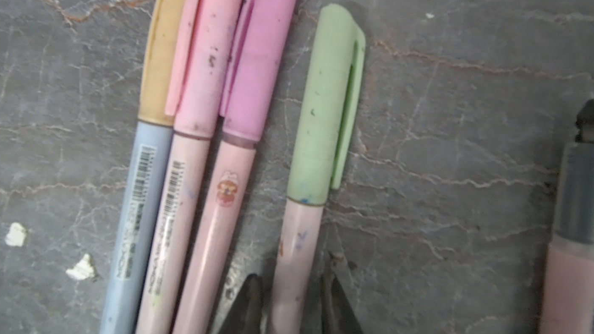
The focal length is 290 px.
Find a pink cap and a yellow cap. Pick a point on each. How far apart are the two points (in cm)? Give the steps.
Pink cap: pixel (265, 18), depth: about 9.1 cm
Yellow cap: pixel (166, 15), depth: about 9.3 cm
Offset in the image plane: about 3.3 cm
Depth offset = 9.3 - 9.1 = 0.2 cm
Straight-line distance = sqrt(offset in the image plane^2 + depth offset^2) = sqrt(3.3^2 + 0.2^2) = 3.3 cm
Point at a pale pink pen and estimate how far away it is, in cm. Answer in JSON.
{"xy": [212, 6], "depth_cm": 9.1}
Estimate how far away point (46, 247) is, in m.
0.11
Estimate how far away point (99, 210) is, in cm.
10.7
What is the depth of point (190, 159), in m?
0.09
